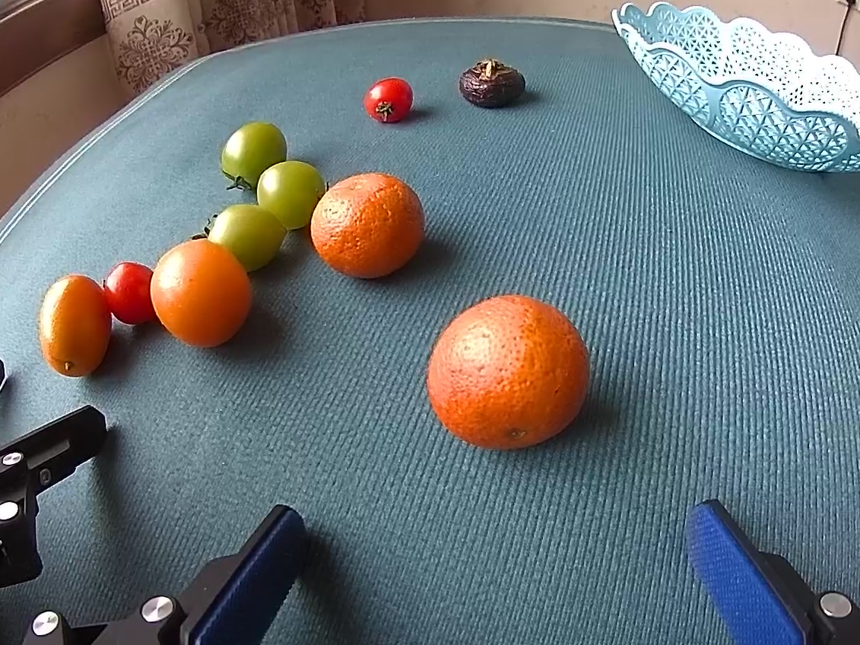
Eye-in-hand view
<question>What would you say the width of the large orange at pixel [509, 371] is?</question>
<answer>About 38 mm</answer>
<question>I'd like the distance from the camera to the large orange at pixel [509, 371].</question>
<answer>About 100 mm</answer>
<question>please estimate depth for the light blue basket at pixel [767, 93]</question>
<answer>About 153 mm</answer>
